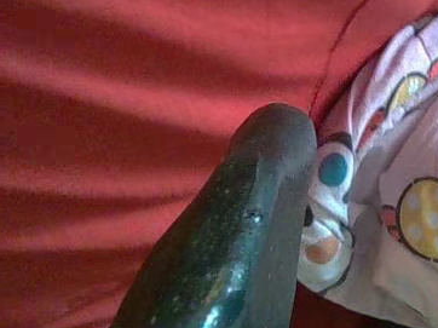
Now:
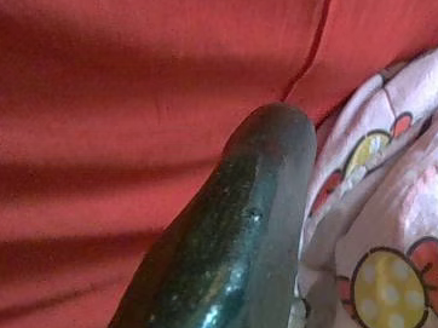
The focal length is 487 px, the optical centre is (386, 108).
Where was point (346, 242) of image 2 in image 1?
[390, 175]
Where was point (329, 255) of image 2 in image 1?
[373, 190]
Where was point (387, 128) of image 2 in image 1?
[424, 71]
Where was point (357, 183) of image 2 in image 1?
[397, 123]
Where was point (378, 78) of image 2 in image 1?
[410, 28]
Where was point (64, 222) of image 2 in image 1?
[185, 116]
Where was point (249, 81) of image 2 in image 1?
[333, 0]
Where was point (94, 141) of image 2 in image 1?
[223, 35]
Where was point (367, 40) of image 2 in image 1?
out of view
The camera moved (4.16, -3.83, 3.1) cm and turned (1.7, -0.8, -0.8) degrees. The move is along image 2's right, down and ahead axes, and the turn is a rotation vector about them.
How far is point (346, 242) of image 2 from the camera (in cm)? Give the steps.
In image 1: (390, 175)
Lens distortion: small
With the camera's turn undone = (390, 175) rotated by (-1.7, 0.8, 0.8) degrees = (396, 190)
Disparity in y = 190 - 242 = -52 px
Pixels from centre = 190 - 108 = 82 px
Depth = (focal length * move down - pixels from centre * move ahead) / disparity = (487 * (-3.83) - 82 * 3.1) / (-52) = (-1865.21 - 254.2) / (-52) = -2119.41 / (-52) = 40.8 cm
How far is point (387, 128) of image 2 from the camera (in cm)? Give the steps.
In image 1: (424, 71)
Lens distortion: small
With the camera's turn undone = (424, 71) rotated by (-1.7, 0.8, 0.8) degrees = (431, 86)
Disparity in x = 431 - 387 = 44 px
Pixels from centre = 431 - 386 = 45 px
Depth = (focal length * move right - pixels from centre * move ahead) / disparity = (487 * 4.16 - 45 * 3.1) / 44 = (2025.92 - 139.5) / 44 = 1886.42 / 44 = 42.9 cm
